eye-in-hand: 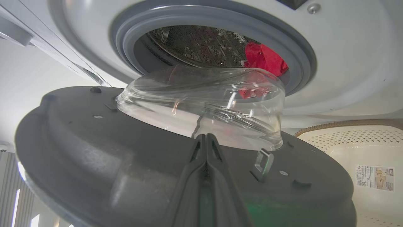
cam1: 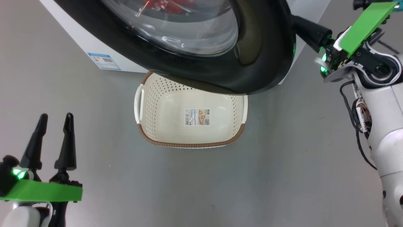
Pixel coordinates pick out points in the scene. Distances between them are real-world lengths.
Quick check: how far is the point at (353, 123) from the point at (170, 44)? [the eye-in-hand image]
~46.1 centimeters.

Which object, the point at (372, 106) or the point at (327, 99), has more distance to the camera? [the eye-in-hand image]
The point at (327, 99).

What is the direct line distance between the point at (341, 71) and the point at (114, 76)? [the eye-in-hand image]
~39.1 centimeters.

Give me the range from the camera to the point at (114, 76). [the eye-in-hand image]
~33.8 centimeters.

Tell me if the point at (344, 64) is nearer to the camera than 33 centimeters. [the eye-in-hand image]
Yes.

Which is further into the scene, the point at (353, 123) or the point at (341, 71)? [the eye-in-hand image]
The point at (353, 123).

